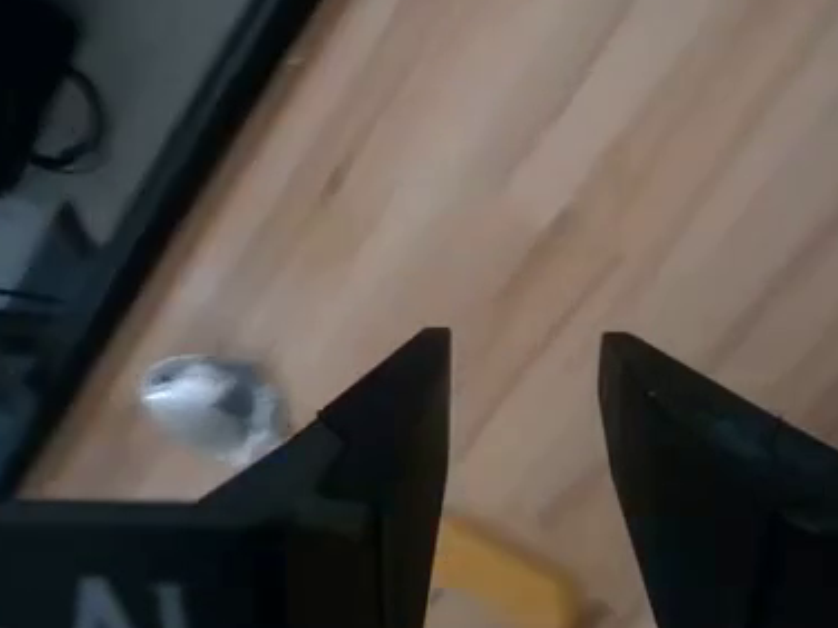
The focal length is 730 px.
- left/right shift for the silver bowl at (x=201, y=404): 11.9 cm left.
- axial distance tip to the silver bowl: 15.4 cm.
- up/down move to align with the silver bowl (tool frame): 10.3 cm down.
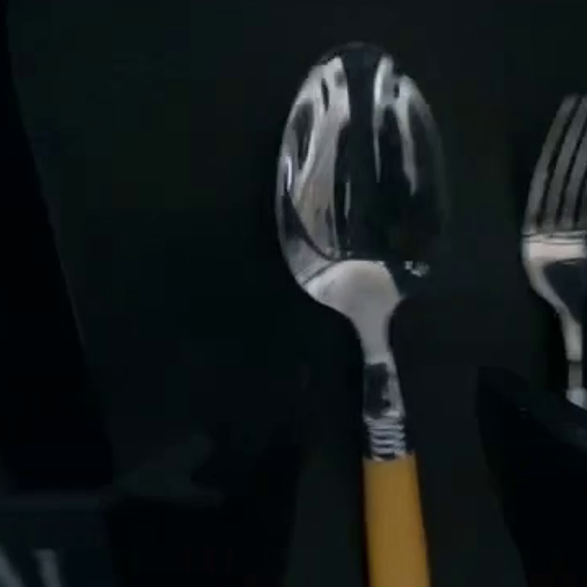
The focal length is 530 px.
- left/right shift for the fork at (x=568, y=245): 5.3 cm right.
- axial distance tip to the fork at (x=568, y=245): 5.3 cm.
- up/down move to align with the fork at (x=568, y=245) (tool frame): 1.8 cm up.
